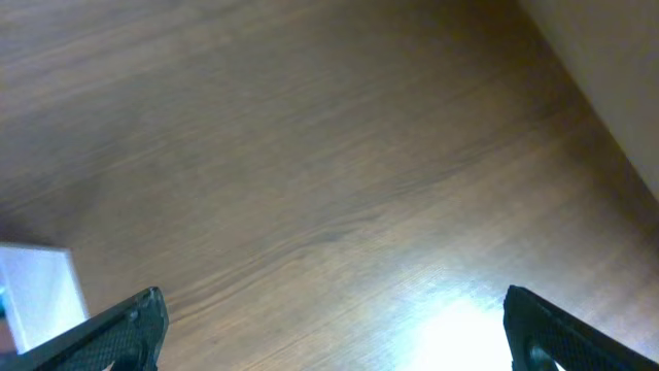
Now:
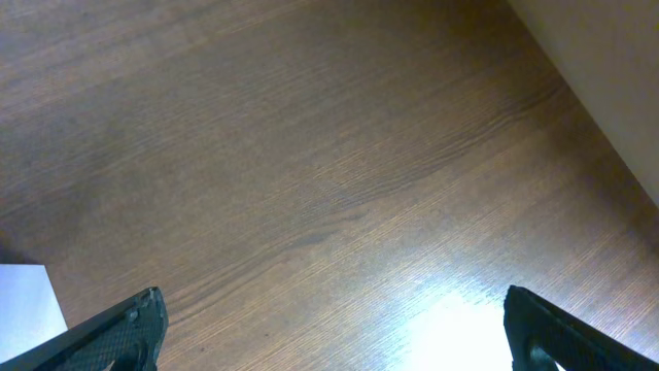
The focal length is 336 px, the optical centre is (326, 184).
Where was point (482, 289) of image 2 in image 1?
[494, 294]
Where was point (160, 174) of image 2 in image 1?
[180, 168]
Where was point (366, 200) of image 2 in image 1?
[381, 201]
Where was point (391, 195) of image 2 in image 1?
[406, 197]
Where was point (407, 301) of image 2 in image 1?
[419, 303]
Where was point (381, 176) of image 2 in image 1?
[397, 179]
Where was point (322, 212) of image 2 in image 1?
[338, 212]
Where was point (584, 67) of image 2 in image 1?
[601, 78]
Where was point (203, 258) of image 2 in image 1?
[219, 251]
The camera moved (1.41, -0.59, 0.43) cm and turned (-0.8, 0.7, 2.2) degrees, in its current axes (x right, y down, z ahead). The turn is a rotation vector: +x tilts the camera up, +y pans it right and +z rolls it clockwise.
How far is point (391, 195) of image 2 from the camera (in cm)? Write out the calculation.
In image 1: (406, 197)
Lens distortion: small
With the camera's turn undone = (406, 197) rotated by (0.8, -0.7, -2.2) degrees = (402, 189)
Parallax in x = 402 - 391 = 11 px
Pixels from centre = 402 - 326 = 76 px
Depth = (focal length × move right - pixels from centre × move ahead) / parallax = (336 × 1.41 - 76 × 0.43) / 11 = (473.76 - 32.68) / 11 = 441.08 / 11 = 40.1 cm
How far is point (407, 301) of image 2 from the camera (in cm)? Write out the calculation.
In image 1: (419, 303)
Lens distortion: small
With the camera's turn undone = (419, 303) rotated by (0.8, -0.7, -2.2) degrees = (419, 294)
Parallax in x = 419 - 407 = 12 px
Pixels from centre = 419 - 326 = 93 px
Depth = (focal length × move right - pixels from centre × move ahead) / parallax = (336 × 1.41 - 93 × 0.43) / 12 = (473.76 - 39.99) / 12 = 433.77 / 12 = 36.1 cm
